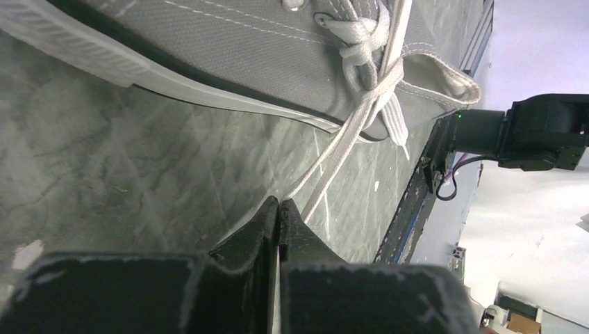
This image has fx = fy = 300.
The depth of the surface at (56, 101) is 0.083 m.
The z-distance from the camera to the surface at (376, 184) is 0.274 m.
Seen from the camera, the surface at (217, 194) lies at a depth of 0.134 m.
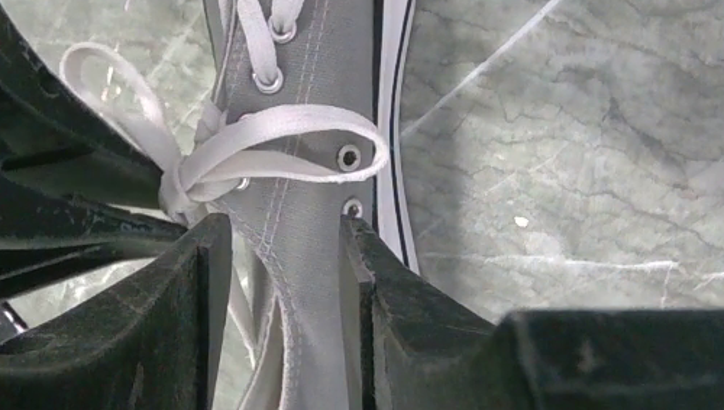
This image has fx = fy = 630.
The depth of the surface at (31, 310) is 0.401 m.
The z-distance from the camera to the surface at (64, 220) is 0.167 m.
Seen from the camera, the surface at (637, 151) lies at a depth of 0.194 m.
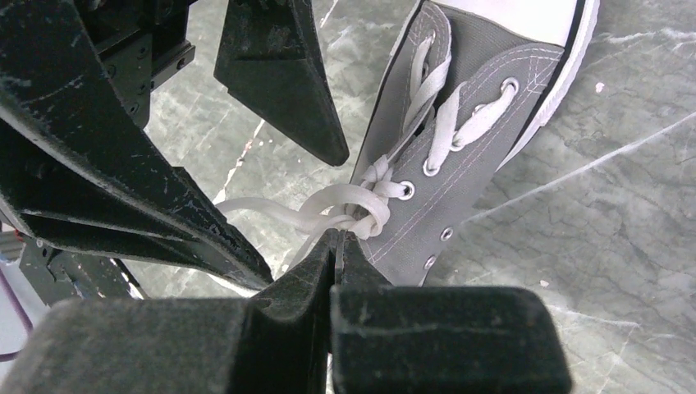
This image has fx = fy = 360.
The depth of the surface at (662, 258) is 0.176 m.
The z-distance from the camera to the surface at (331, 76) is 0.241 m.
Seen from the camera, the surface at (677, 76) lies at a depth of 0.169 m.
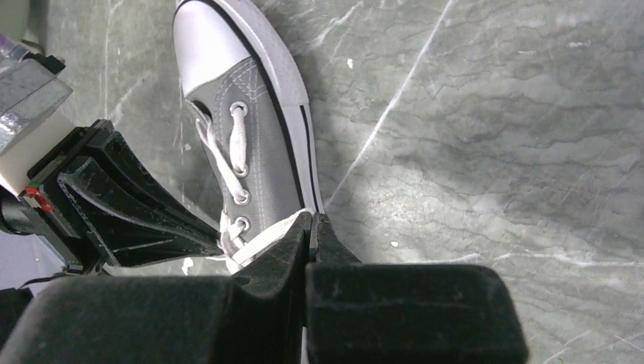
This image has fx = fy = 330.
The depth of the surface at (595, 77) is 0.128 m.
The z-distance from the camera to the surface at (601, 37) is 0.124 m.
Seen from the camera, the surface at (569, 283) lies at a depth of 0.150 m.
